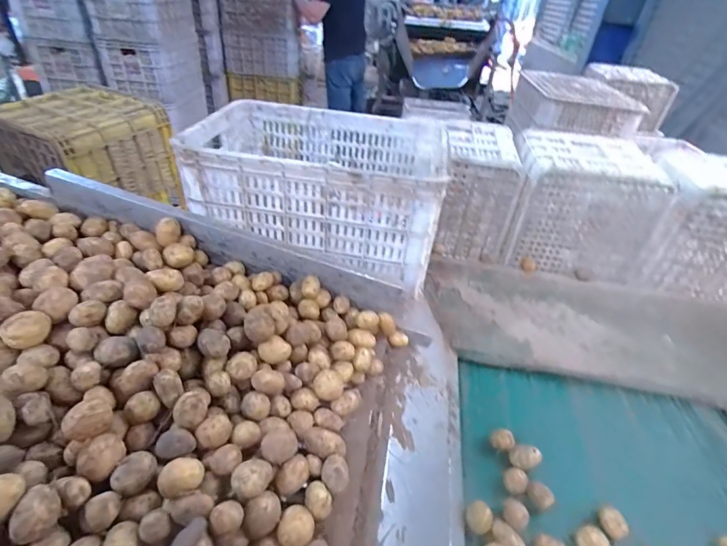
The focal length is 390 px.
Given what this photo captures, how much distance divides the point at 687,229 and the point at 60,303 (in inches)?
52.46

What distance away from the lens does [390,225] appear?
74.7 cm

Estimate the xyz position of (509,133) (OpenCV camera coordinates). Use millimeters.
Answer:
(420, -401, 1119)

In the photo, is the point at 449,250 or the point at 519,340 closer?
the point at 519,340

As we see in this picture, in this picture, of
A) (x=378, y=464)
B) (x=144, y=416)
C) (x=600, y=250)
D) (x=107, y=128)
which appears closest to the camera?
(x=144, y=416)

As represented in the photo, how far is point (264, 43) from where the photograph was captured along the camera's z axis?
2.304 meters

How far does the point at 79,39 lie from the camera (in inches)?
63.71

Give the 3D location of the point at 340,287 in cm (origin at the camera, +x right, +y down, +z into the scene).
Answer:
(-4.7, 2.9, 80.4)

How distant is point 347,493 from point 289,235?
18.68 inches

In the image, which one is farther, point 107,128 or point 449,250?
point 449,250

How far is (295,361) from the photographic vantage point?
680 mm

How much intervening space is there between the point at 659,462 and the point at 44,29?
8.225ft

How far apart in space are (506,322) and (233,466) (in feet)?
2.462

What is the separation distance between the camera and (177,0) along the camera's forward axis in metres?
1.857

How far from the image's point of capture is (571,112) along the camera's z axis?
1329 millimetres

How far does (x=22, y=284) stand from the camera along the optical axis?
1.959 feet

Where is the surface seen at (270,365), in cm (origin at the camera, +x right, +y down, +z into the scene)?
(-15.3, 15.3, 64.0)

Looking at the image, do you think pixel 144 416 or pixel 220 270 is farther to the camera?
pixel 220 270

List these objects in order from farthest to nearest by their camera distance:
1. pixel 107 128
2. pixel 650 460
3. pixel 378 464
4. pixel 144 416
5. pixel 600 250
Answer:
pixel 600 250, pixel 107 128, pixel 650 460, pixel 378 464, pixel 144 416

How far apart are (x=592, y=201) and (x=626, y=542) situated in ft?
2.458

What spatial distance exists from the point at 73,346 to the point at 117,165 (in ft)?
1.942

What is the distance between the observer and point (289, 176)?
2.314 ft

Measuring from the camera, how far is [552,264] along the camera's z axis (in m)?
1.107
